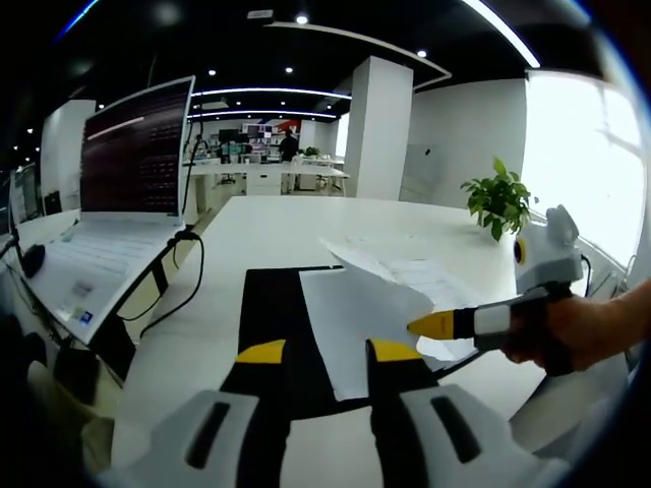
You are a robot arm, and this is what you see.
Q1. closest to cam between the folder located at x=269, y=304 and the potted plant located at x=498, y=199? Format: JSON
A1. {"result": "folder"}

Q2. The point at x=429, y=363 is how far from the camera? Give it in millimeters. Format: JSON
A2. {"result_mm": 242}

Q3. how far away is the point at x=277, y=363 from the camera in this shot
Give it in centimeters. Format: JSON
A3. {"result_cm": 8}

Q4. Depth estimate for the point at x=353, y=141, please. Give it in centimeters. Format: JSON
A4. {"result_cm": 294}

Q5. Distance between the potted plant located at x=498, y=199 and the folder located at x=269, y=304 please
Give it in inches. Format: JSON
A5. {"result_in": 39}

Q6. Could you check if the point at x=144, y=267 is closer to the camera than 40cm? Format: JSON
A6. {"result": true}

